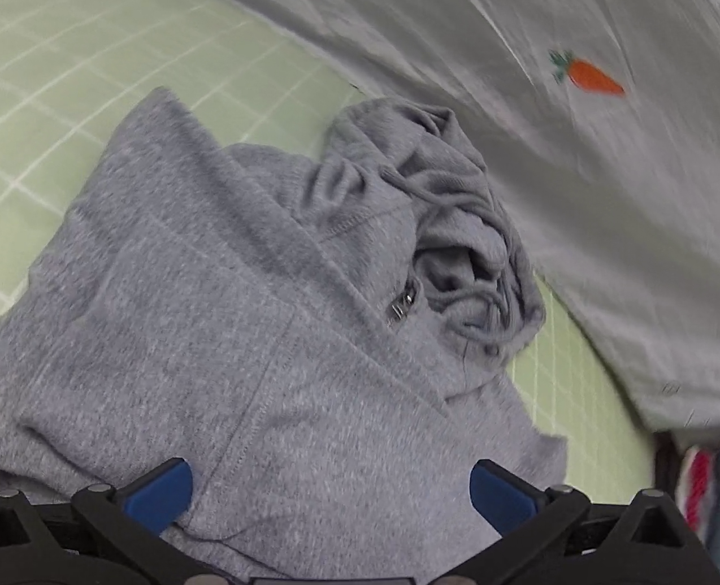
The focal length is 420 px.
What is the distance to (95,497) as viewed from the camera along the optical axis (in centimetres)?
7.5

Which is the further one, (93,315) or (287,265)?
(287,265)

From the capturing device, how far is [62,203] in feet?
0.496

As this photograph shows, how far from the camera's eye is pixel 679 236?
1.186 ft

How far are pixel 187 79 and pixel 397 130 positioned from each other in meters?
0.140

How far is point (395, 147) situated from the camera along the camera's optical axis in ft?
0.860

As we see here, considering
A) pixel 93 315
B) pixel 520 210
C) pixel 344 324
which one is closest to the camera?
pixel 93 315

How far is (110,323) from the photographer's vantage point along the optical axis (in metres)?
0.123

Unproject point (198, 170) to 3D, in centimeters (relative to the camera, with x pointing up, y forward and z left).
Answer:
(5.5, 16.8, 6.8)

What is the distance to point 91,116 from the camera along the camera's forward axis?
0.579 ft

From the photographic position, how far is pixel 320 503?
0.141 meters

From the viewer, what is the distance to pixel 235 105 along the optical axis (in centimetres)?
24.6

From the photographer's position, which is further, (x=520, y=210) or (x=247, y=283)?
(x=520, y=210)

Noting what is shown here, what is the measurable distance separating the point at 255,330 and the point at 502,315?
0.595 ft

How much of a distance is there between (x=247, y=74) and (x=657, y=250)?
43.7 centimetres

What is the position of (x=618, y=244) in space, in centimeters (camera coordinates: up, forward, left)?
(6.5, 40.6, -28.6)

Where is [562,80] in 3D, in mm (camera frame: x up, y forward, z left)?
(196, 314, -180)

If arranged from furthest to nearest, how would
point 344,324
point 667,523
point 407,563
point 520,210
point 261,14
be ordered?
point 520,210 > point 261,14 > point 344,324 > point 407,563 > point 667,523

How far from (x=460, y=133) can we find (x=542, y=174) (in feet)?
0.411

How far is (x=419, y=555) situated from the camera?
0.164 metres

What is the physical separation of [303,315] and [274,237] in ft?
0.121

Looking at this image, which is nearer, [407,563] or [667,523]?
[667,523]

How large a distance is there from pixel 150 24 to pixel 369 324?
26.2 centimetres
